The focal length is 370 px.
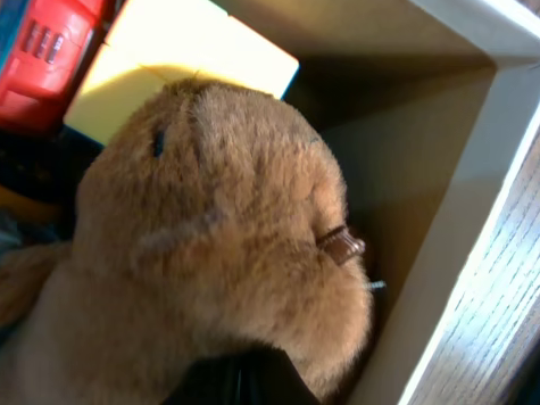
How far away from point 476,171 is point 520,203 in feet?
0.51

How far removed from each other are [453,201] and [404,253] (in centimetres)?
1.7

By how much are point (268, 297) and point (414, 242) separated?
0.04 metres

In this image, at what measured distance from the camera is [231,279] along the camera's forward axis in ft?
0.25

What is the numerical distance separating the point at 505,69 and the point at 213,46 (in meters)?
0.07

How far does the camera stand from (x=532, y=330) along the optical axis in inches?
8.79

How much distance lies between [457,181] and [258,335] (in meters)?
0.05

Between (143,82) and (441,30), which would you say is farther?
(143,82)

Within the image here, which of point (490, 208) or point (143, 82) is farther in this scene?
point (143, 82)

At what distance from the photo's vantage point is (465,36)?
0.08 metres

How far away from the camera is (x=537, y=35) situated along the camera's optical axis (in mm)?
68

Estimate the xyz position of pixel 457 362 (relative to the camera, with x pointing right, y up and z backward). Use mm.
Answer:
(104, -89, -215)

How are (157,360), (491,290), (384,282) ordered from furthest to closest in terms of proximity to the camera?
(491,290) → (384,282) → (157,360)

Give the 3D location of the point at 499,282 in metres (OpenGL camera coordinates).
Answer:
(0.124, -0.044, -0.212)

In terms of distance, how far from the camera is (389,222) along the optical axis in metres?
0.10

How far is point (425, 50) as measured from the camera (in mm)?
88

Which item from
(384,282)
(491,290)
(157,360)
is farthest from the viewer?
(491,290)

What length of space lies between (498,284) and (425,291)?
0.16 meters

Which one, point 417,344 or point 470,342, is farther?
point 470,342

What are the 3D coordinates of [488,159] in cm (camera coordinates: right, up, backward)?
(4.3, 0.9, -7.7)

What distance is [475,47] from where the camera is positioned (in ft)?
0.26

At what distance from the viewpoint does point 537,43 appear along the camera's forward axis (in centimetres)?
7.0

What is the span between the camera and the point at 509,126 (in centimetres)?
7.5
